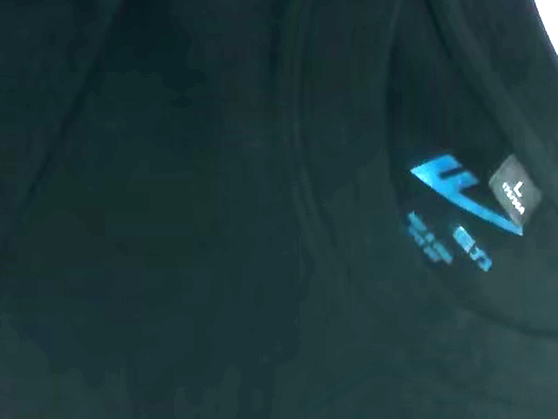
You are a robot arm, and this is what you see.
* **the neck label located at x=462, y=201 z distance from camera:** 0.243 m
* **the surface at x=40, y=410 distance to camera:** 0.236 m
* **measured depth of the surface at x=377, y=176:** 0.236 m
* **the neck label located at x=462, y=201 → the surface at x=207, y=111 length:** 0.078 m
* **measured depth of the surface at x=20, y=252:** 0.226 m
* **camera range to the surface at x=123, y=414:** 0.241 m
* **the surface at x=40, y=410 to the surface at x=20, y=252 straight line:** 0.045 m
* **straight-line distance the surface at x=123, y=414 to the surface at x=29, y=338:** 0.034 m
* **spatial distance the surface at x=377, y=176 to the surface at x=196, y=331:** 0.067 m
